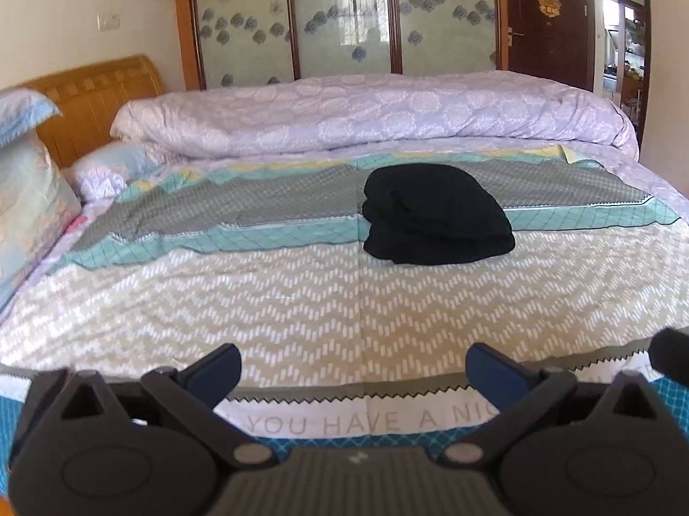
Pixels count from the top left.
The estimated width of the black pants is 0.214 m.
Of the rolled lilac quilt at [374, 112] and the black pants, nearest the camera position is the black pants.
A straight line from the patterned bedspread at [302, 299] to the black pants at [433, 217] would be 0.209 m long.
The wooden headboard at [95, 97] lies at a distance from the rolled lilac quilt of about 1.195 m.
